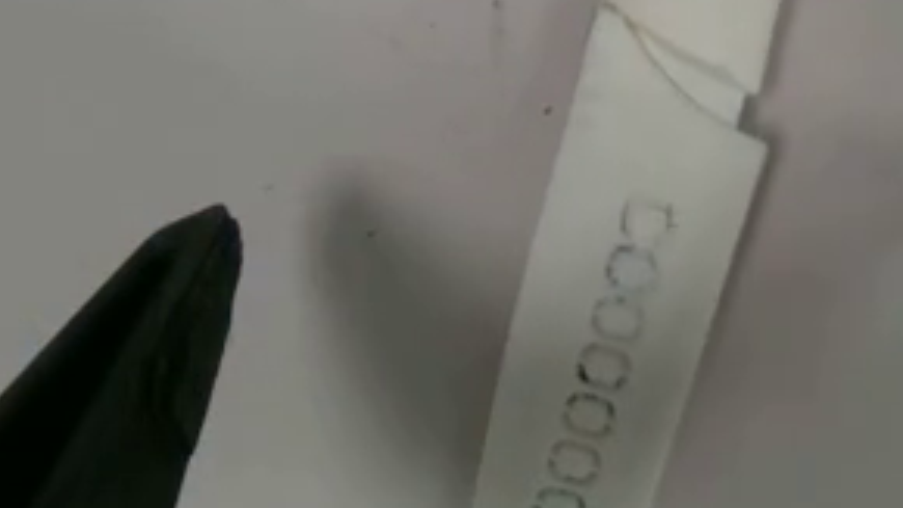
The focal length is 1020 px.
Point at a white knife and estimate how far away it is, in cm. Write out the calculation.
Position in the image: (661, 157)
Edge pixels: (544, 211), (730, 263)
Apparent span = √((730 - 544)² + (263 - 211)²) = 193 px
Real span ≈ 2.5 cm
Depth = focal length · real span / apparent span = 1020 · 2.5 / 193 = 13.2 cm
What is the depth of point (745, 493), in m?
0.142
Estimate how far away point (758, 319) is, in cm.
13.8
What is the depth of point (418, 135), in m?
0.135
